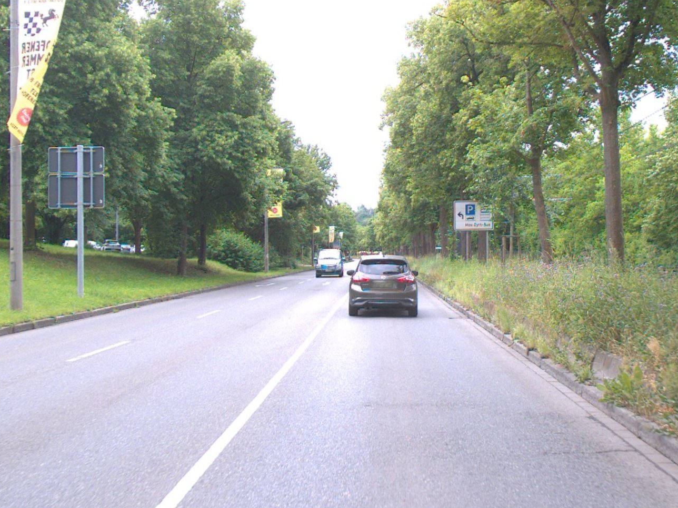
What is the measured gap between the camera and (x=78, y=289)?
2856cm

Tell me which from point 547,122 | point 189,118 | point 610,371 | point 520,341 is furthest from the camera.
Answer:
point 189,118

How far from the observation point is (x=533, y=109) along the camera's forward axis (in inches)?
962

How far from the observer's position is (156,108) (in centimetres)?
3706

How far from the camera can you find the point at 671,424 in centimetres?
690

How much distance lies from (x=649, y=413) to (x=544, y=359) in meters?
4.36

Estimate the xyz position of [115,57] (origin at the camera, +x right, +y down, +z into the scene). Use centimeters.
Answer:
(-877, -736, 3410)

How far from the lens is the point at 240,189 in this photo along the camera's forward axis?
47.5 m

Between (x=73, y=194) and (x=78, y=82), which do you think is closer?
(x=73, y=194)

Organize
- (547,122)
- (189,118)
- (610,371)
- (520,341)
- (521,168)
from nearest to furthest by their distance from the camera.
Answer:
(610,371)
(520,341)
(547,122)
(521,168)
(189,118)

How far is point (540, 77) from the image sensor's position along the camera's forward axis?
24.1 metres

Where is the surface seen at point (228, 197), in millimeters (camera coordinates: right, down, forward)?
(-6274, -3058, 49045)

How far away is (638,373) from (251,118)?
38.1 meters

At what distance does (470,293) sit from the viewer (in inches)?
1029

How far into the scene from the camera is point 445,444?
699cm

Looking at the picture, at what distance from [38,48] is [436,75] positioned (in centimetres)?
2064

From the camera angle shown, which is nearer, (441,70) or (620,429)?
(620,429)

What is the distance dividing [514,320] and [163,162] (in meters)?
25.6

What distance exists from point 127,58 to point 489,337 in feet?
74.8

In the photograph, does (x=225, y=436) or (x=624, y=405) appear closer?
(x=225, y=436)

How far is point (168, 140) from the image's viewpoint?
1746 inches

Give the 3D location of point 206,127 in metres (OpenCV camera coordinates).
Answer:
(-6.75, -6.14, 43.79)

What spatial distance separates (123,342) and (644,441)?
10503 mm
